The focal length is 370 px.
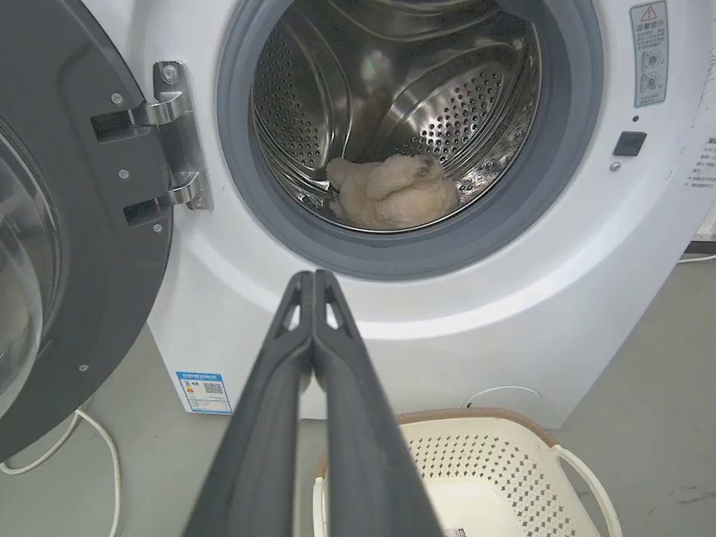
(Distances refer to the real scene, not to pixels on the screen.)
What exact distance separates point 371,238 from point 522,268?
182mm

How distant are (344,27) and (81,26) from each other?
483 millimetres

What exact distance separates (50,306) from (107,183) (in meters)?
0.113

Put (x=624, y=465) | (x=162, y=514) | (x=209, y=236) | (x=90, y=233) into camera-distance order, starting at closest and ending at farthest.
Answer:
1. (x=90, y=233)
2. (x=209, y=236)
3. (x=162, y=514)
4. (x=624, y=465)

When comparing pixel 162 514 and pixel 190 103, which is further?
pixel 162 514

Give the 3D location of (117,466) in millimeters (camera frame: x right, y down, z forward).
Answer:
(-378, 312, 536)

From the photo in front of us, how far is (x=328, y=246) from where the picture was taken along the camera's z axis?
42.5cm

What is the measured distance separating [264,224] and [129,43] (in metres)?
0.198

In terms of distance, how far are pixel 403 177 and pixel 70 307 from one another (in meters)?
0.421

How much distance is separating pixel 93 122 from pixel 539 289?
18.31 inches

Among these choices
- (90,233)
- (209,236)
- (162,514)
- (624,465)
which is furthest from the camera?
(624,465)

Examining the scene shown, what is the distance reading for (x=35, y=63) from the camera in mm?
205

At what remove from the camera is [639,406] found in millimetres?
687

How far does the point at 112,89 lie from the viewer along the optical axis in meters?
0.243

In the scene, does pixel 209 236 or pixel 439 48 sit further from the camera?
pixel 439 48

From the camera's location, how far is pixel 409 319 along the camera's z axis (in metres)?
0.474

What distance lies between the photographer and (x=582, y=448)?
61.9cm

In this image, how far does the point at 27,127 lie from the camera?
0.711ft

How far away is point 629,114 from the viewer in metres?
0.330

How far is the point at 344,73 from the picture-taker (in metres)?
0.643

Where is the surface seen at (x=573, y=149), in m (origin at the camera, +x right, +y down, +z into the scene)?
(0.196, -0.109, 0.346)

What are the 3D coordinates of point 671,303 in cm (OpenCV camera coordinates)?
(73.2, 8.1, 90.2)

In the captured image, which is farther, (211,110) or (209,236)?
(209,236)
